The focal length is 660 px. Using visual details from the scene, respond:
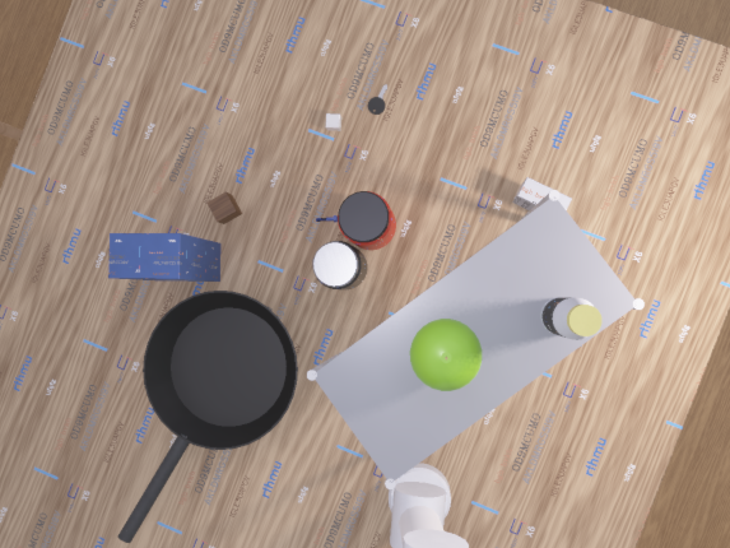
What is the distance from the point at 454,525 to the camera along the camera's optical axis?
100.2 cm

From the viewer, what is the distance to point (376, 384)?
77.0cm

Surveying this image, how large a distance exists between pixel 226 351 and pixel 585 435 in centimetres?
56.4

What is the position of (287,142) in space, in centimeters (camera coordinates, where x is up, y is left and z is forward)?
(20.8, 12.2, 104.9)

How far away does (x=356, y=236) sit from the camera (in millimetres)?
910

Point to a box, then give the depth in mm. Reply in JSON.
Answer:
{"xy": [163, 258], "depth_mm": 888}

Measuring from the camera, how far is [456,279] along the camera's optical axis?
76.4cm

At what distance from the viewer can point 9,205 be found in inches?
43.12

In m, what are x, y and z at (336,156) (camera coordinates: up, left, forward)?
(0.185, 0.044, 1.040)

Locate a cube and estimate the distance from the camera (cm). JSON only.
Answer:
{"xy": [224, 208], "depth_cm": 102.1}

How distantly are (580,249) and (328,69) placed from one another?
51.5 cm

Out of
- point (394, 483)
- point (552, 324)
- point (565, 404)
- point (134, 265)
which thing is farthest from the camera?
point (565, 404)

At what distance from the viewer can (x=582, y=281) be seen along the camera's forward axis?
0.749 m

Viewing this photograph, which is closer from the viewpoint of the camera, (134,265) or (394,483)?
(394,483)

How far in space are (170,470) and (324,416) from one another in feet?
0.800

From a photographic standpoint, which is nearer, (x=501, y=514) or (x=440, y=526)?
(x=440, y=526)

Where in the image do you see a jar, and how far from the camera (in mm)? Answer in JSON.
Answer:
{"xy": [367, 221], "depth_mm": 909}

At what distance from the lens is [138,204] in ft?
3.516

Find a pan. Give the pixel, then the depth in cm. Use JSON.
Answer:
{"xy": [214, 380], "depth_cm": 104.5}

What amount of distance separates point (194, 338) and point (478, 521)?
1.711ft

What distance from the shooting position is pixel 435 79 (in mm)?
1027
